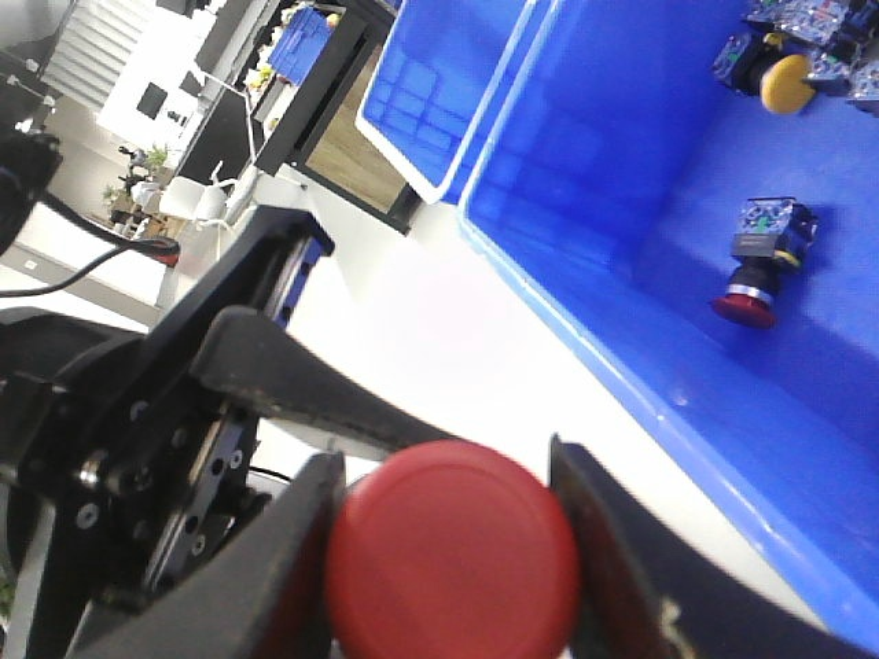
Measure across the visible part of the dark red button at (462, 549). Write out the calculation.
Actual size ≈ 3.5 cm
Opposite edges: (330, 549), (574, 549)
Size in the image = 574 - 330 = 244 px
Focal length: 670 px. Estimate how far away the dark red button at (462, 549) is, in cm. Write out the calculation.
Distance from the camera = focal length · actual size / size in the image = 670 · 3.5 / 244 = 9.6 cm
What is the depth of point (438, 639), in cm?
9.2
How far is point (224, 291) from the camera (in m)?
0.183
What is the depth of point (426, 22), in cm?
87.7
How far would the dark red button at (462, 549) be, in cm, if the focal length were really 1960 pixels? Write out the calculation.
Distance from the camera = focal length · actual size / size in the image = 1960 · 3.5 / 244 = 28.1 cm
